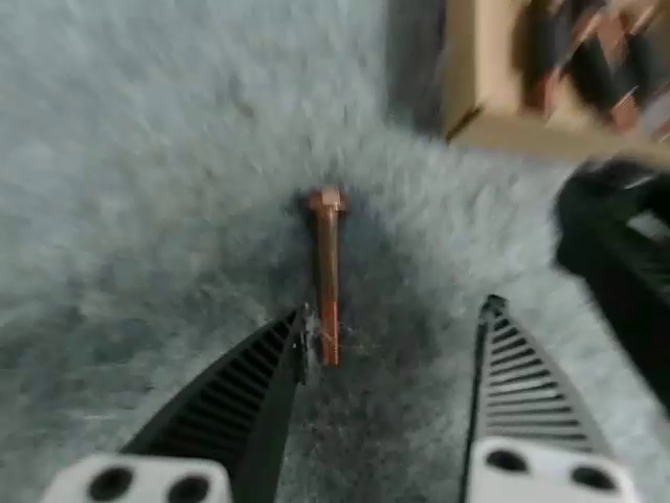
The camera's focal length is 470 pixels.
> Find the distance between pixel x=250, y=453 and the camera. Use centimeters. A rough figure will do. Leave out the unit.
8
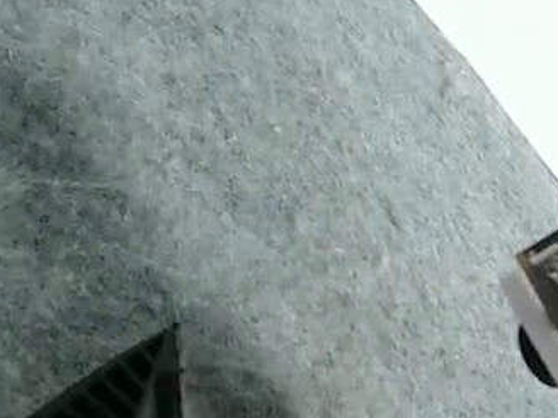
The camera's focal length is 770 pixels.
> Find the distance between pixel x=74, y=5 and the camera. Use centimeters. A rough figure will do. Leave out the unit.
25
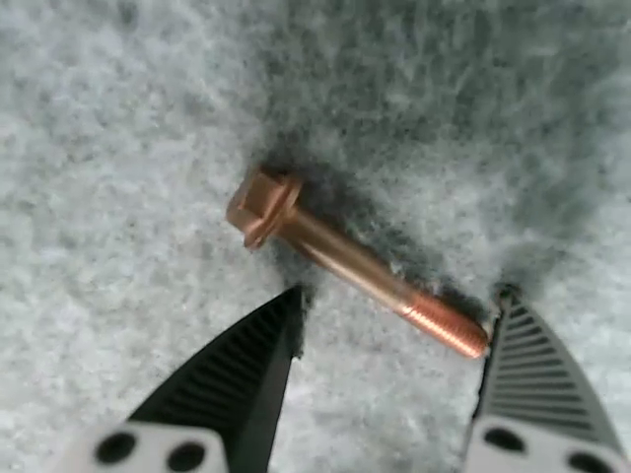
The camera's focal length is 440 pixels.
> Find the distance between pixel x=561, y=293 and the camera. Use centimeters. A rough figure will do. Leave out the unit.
13
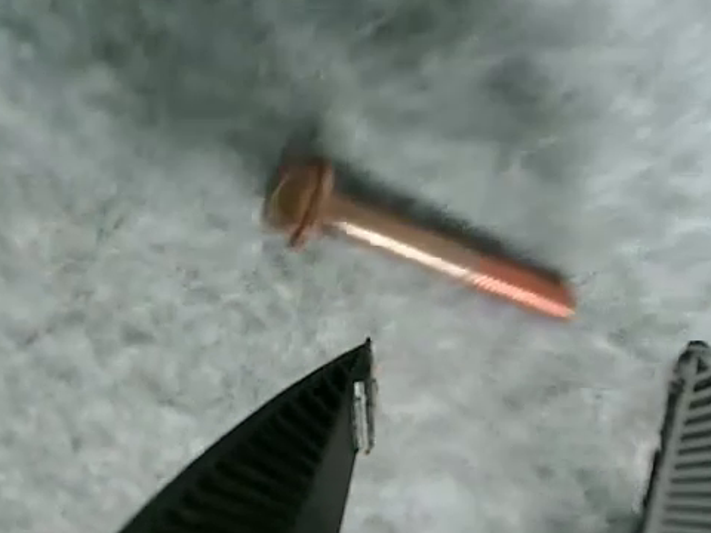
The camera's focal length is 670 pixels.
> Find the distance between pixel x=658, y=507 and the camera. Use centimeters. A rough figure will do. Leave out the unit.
8
